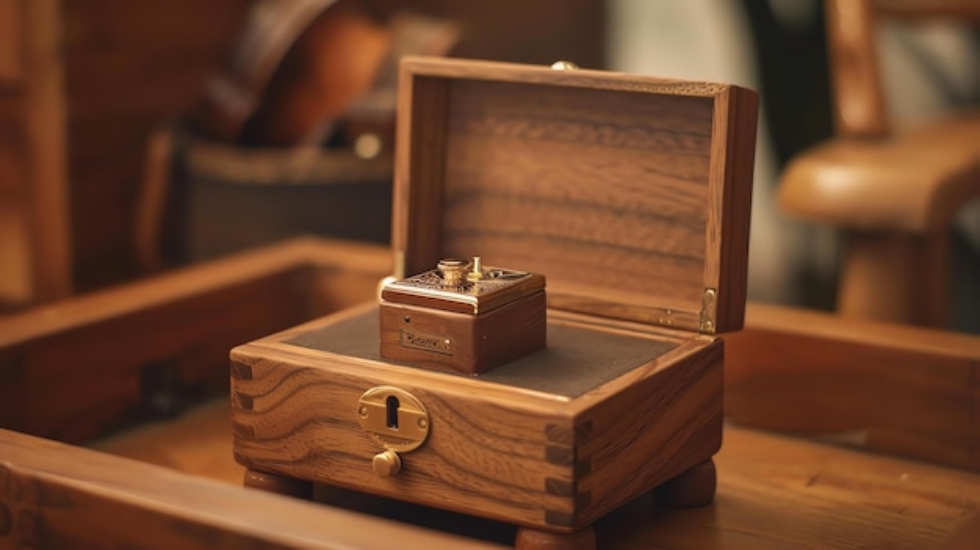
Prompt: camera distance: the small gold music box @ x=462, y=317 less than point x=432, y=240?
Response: yes

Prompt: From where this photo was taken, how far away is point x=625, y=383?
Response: Maybe 86.8 cm.

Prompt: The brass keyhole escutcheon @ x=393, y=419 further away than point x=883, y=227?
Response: no

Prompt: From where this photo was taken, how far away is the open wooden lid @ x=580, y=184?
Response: The camera is 98.9 cm from the open wooden lid @ x=580, y=184.

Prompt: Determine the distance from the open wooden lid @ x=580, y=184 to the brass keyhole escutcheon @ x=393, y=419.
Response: I'd say 16.4 cm.

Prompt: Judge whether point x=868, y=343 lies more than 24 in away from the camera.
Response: yes

